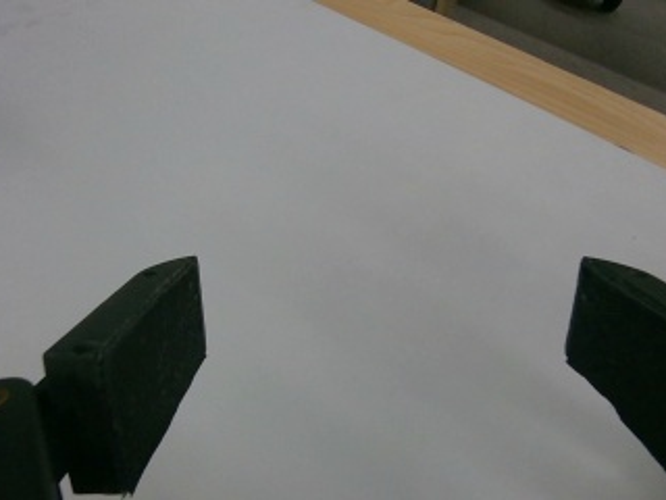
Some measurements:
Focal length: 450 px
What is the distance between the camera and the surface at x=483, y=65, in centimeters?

~37.5 centimeters

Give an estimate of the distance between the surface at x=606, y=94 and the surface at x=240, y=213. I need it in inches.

~12.6 inches

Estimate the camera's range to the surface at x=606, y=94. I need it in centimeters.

~36.7 centimeters

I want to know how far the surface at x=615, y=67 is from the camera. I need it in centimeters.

~133.6 centimeters

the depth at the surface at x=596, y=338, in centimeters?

~8.6 centimeters

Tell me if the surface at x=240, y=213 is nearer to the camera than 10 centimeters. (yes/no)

no

